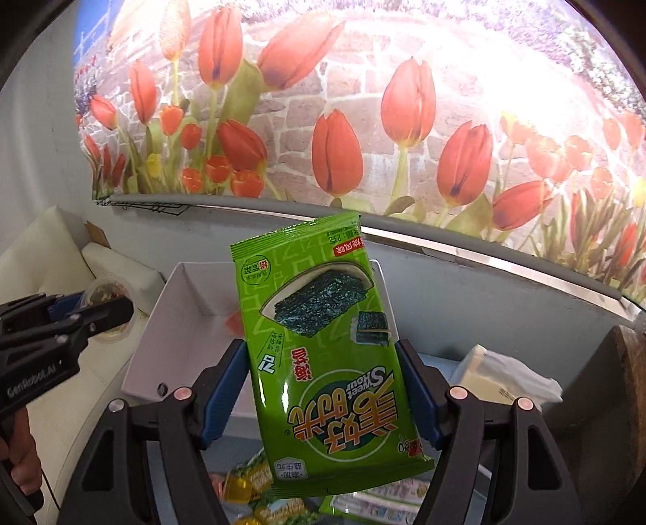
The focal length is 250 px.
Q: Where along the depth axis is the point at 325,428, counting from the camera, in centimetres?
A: 9.2 centimetres
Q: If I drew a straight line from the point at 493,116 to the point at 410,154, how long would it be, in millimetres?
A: 106 millimetres
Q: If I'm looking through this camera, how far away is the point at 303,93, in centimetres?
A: 22.0 centimetres
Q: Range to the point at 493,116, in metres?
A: 0.163 metres
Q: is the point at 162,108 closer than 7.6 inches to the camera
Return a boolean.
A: false
